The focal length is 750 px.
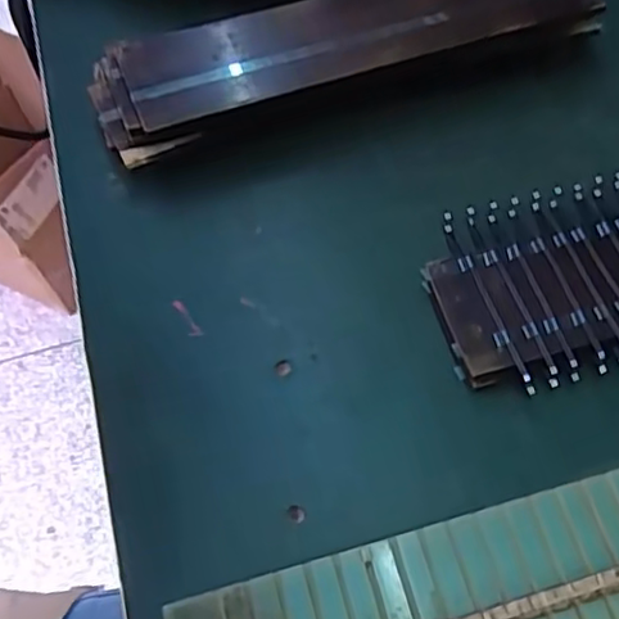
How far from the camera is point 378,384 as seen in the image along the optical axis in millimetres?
342

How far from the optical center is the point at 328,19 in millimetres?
420

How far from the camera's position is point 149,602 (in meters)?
0.292

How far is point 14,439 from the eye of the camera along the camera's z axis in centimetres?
113.3

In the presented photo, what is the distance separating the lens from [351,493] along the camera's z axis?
31.5cm

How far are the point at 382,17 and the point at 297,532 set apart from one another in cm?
28.2

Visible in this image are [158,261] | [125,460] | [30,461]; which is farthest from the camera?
[30,461]

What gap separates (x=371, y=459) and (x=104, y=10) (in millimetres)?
331

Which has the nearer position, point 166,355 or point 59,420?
point 166,355

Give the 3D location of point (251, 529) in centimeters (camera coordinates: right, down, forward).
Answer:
(-2.2, 9.2, 30.9)

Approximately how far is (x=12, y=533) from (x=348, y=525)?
2.938 ft

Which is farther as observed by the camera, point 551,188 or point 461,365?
point 551,188

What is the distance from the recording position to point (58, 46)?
1.576 ft

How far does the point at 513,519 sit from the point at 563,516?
0.021 metres

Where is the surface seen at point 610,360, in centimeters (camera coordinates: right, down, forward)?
(13.9, 2.4, 33.0)

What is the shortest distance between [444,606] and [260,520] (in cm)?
8.3

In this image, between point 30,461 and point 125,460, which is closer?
point 125,460

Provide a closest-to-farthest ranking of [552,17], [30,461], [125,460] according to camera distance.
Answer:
[125,460] → [552,17] → [30,461]

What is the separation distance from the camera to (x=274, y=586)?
0.962 feet

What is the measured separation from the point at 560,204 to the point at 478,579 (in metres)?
0.201

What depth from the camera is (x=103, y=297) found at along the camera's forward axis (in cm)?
36.9

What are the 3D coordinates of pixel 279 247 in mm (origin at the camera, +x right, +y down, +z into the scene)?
(-13, -30, 380)

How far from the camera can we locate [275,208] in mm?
392
